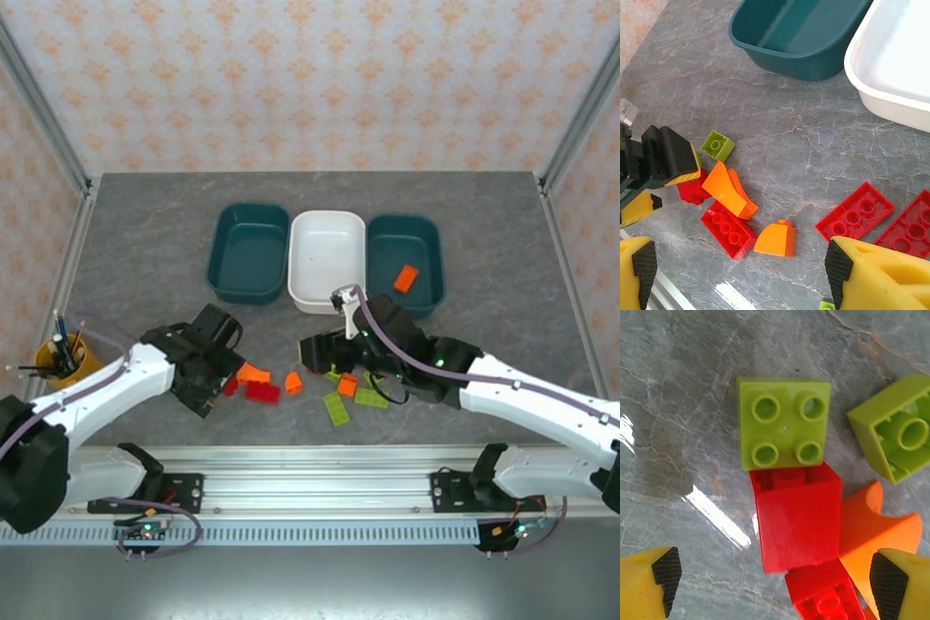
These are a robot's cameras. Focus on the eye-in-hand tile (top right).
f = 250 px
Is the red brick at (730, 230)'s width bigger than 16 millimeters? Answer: yes
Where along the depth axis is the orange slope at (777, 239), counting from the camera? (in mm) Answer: 239 millimeters
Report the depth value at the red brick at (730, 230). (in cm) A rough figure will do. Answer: 28 centimeters
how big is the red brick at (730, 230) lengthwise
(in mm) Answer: 67 millimeters
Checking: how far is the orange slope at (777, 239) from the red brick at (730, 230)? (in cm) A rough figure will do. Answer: 6 centimeters
